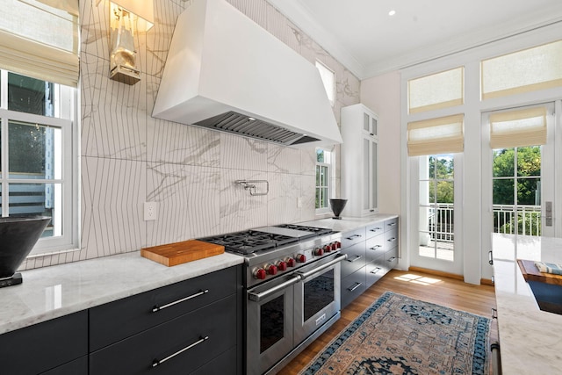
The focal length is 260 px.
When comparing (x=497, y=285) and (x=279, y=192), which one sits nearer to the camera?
(x=497, y=285)

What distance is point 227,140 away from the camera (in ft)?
7.27

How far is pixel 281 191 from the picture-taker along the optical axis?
2.79 m

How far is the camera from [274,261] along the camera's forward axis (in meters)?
1.69

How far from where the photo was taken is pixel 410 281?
11.6 feet

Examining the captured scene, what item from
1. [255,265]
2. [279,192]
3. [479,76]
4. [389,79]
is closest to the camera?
[255,265]

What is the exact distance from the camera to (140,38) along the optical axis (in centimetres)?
167

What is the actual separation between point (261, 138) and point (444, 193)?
9.34 feet

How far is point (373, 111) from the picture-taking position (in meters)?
4.29

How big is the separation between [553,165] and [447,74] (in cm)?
168

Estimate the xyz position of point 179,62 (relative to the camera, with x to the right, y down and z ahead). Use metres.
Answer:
(-0.63, -0.77, 1.63)

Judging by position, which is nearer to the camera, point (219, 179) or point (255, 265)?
point (255, 265)

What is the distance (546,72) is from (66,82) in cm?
457

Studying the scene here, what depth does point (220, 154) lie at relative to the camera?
2158mm

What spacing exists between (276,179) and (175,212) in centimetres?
115

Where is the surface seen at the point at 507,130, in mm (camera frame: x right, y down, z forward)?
(2766, -698, 3234)

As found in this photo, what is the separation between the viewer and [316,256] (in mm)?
2070

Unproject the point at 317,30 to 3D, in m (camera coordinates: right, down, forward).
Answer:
(0.44, -1.92, 3.22)

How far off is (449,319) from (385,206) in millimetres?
1893

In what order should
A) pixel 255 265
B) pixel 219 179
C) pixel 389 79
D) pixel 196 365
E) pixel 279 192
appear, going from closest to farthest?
pixel 196 365 < pixel 255 265 < pixel 219 179 < pixel 279 192 < pixel 389 79

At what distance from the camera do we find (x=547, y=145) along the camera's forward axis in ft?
9.98

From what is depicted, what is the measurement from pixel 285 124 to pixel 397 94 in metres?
2.87

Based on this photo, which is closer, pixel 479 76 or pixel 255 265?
pixel 255 265
